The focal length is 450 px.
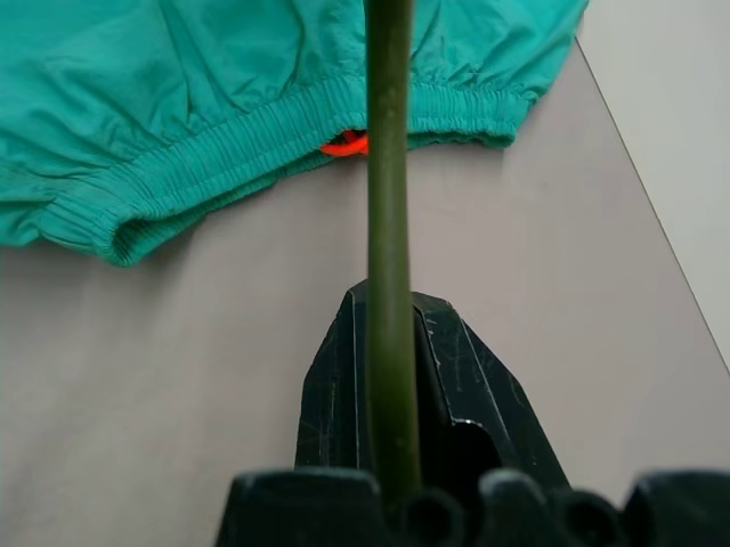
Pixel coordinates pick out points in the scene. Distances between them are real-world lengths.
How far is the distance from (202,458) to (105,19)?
17.1 cm

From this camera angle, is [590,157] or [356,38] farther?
[590,157]

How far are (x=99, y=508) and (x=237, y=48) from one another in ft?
0.616

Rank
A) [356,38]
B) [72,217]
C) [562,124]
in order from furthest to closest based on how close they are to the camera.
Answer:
[562,124], [356,38], [72,217]

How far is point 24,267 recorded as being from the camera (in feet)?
0.551

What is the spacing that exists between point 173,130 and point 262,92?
40 mm

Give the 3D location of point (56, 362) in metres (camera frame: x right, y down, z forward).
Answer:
(-0.113, 0.035, 0.166)

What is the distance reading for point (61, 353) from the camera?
16.7cm

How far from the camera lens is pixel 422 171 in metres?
0.234

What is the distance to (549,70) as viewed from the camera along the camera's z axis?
258 millimetres

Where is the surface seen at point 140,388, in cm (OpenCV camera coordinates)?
(-8.5, 4.6, 17.3)

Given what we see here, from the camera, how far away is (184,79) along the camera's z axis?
0.177 m

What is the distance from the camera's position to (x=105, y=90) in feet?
0.520

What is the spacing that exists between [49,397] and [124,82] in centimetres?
11.8

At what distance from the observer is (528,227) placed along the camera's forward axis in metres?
0.251

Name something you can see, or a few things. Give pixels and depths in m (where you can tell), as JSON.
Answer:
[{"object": "wire", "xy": [388, 227]}, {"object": "waistband", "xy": [227, 147], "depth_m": 0.182}]

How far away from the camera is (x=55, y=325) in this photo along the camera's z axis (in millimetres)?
168

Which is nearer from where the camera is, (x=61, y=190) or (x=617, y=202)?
(x=61, y=190)
